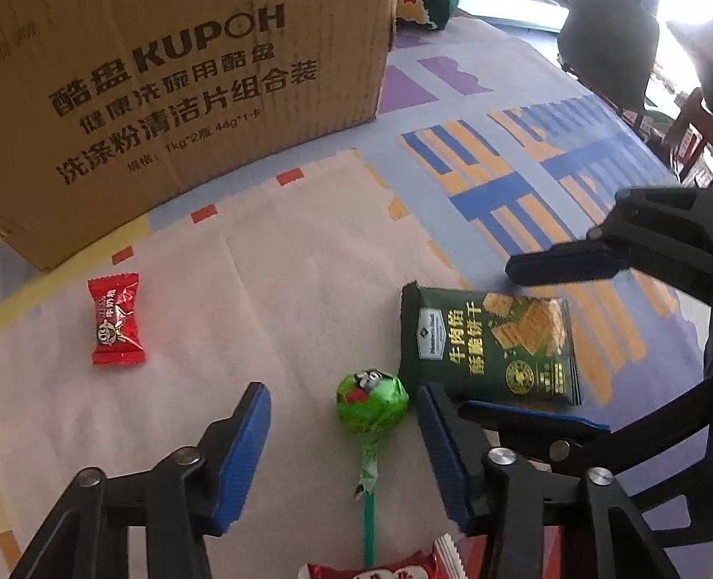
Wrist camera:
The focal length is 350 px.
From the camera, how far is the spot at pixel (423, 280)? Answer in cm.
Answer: 16.1 cm, roughly.
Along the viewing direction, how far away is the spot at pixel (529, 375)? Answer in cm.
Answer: Around 13.1 cm.
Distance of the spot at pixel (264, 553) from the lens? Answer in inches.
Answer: Looks like 4.1 in.
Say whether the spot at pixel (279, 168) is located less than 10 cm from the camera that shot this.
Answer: Nope.
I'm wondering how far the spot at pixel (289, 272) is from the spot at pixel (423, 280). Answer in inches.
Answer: My estimate is 2.4 in.
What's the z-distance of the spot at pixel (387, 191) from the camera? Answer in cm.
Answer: 18.4 cm.
